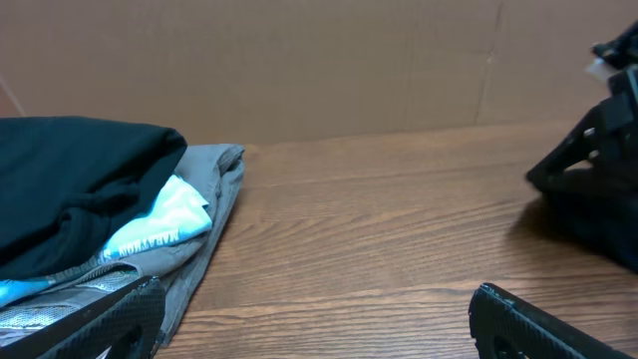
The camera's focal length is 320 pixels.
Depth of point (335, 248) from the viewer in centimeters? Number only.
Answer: 35.6
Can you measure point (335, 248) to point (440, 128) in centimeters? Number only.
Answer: 39.7
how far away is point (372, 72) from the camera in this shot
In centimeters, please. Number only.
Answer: 56.3
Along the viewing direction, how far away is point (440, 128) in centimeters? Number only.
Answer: 63.6
